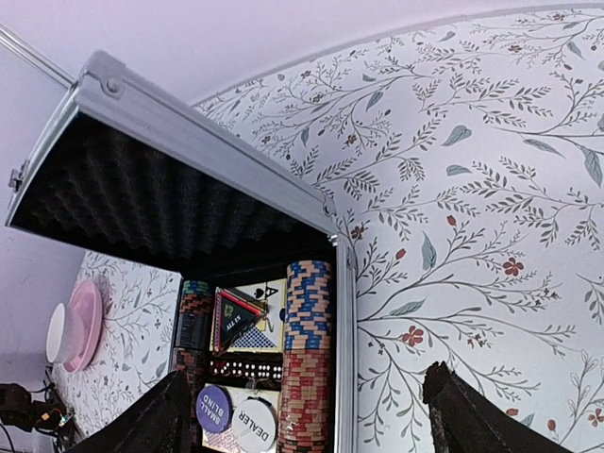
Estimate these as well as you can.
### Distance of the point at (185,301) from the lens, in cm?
31 cm

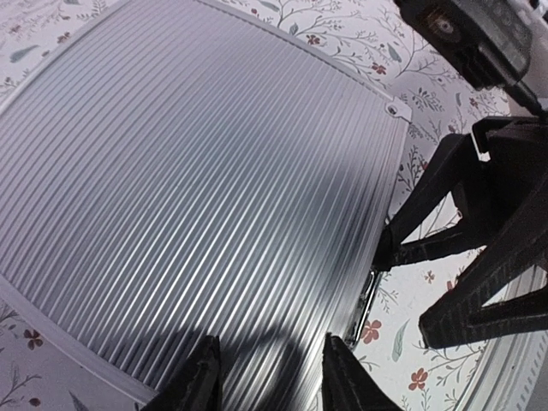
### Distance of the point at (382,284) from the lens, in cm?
19 cm

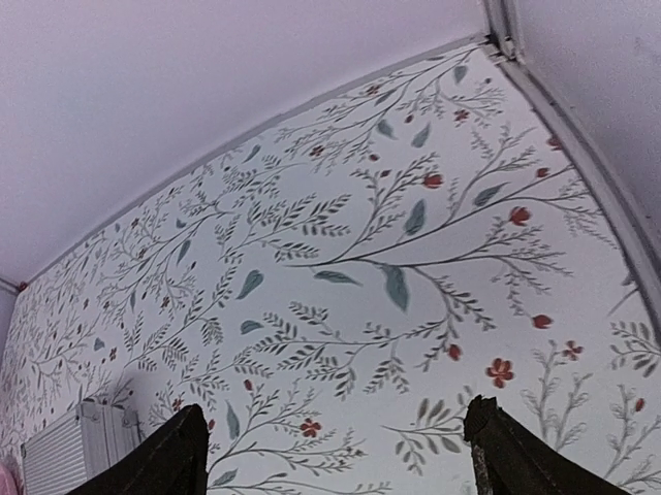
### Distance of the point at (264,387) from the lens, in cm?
24 cm

